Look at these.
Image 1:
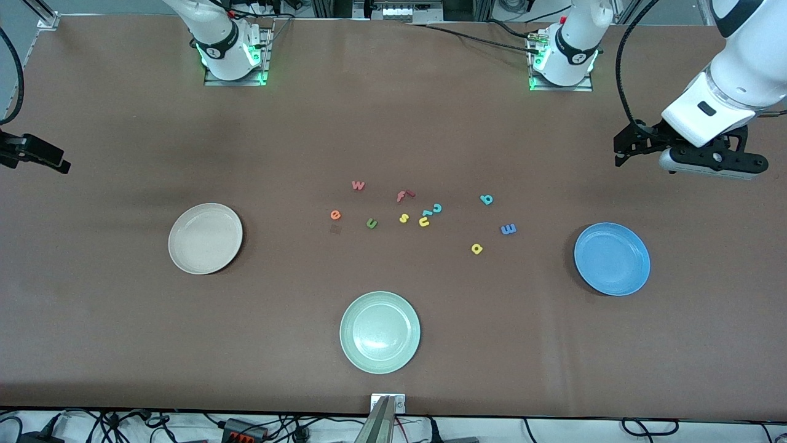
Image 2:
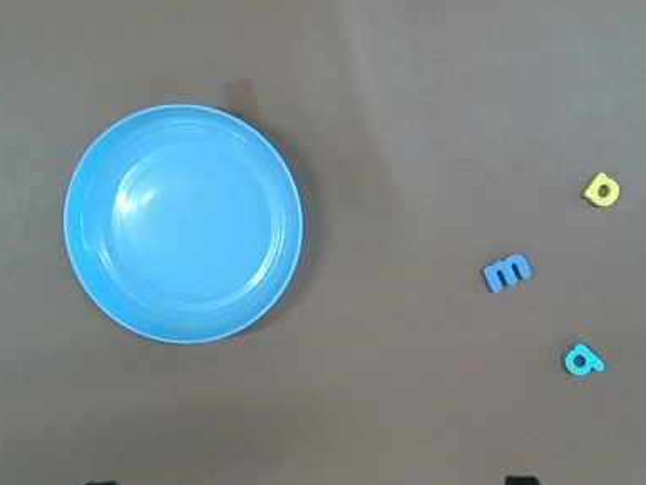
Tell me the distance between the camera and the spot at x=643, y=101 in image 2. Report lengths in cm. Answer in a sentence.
The depth of the spot at x=643, y=101 in image 2 is 53.3 centimeters.
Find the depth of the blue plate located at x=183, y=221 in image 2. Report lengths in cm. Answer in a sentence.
The image puts the blue plate located at x=183, y=221 in image 2 at a depth of 56.0 centimeters.
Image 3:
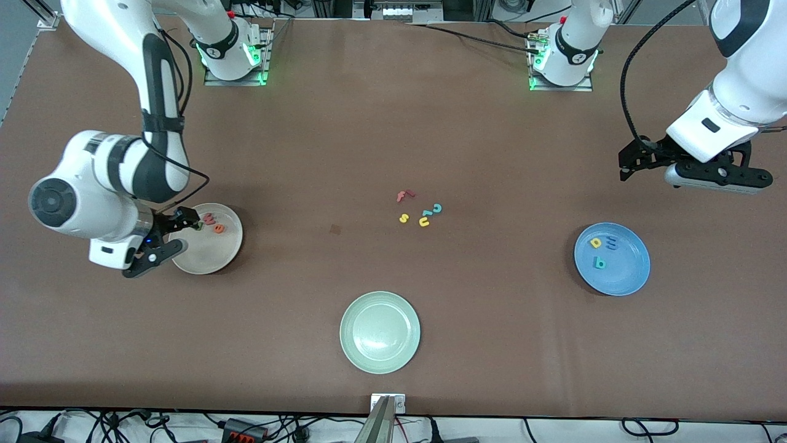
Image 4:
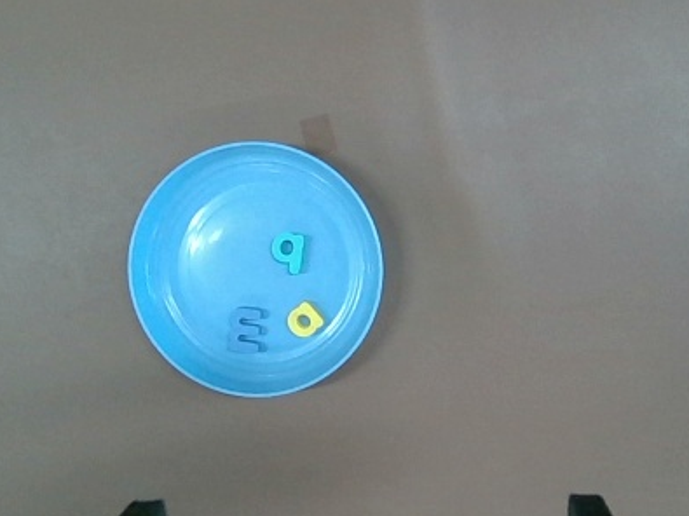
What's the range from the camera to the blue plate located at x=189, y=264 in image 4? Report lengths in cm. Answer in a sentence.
The distance between the lens and the blue plate located at x=189, y=264 in image 4 is 55.6 centimeters.
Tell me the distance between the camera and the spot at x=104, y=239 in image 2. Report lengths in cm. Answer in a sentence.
The camera sees the spot at x=104, y=239 in image 2 at a depth of 56.2 centimeters.
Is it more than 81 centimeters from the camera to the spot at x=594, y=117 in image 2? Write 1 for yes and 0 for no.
0
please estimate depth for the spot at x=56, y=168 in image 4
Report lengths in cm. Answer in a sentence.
Looking through the camera, the spot at x=56, y=168 in image 4 is about 57.5 centimeters away.
